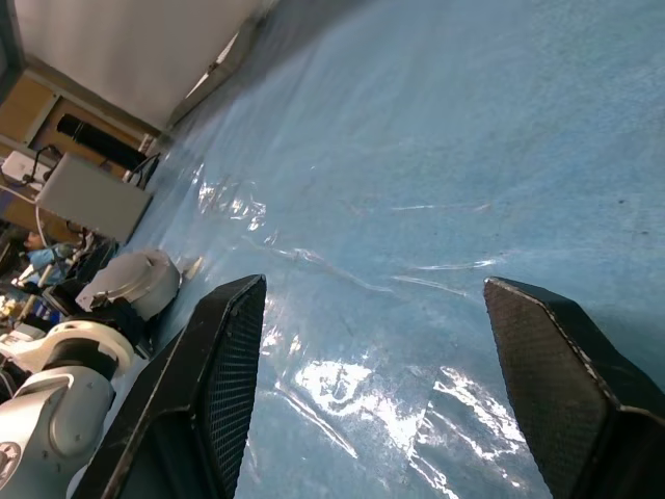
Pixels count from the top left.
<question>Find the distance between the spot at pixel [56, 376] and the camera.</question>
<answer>28.1 cm.</answer>
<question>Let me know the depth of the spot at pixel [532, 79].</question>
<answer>16.1 cm.</answer>
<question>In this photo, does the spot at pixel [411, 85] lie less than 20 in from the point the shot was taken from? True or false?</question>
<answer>True.</answer>
